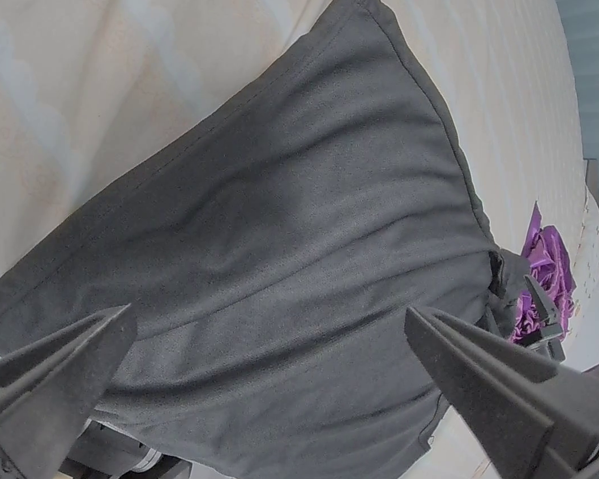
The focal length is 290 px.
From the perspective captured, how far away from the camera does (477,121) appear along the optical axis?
0.303 meters

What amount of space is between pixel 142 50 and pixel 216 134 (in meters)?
0.058

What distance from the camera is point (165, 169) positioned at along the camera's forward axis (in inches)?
5.08

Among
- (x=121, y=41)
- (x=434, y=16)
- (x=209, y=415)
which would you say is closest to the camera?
(x=121, y=41)

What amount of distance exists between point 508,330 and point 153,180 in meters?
0.564

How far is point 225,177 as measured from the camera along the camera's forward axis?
5.76 inches

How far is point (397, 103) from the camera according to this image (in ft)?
0.686

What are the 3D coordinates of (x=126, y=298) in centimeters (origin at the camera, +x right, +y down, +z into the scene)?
(-8.6, 3.3, 13.7)

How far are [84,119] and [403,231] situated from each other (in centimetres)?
24.1

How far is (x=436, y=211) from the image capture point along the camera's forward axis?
0.272 metres

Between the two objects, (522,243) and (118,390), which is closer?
(118,390)

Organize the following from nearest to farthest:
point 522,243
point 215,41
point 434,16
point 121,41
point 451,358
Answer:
point 451,358, point 121,41, point 215,41, point 434,16, point 522,243

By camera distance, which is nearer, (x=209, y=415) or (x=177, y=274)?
(x=177, y=274)

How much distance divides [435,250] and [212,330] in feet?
0.726

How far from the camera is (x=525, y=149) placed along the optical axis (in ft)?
1.408

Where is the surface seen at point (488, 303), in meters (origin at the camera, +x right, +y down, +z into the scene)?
(0.288, 0.108, 0.423)

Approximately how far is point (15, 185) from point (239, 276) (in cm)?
12.5

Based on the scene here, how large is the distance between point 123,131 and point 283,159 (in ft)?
0.289

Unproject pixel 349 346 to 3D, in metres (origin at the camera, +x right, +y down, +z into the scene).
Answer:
(0.042, 0.091, 0.249)

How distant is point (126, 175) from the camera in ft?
0.401

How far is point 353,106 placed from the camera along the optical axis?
7.23 inches

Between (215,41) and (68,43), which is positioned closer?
(68,43)

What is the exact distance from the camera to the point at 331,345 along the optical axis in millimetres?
235
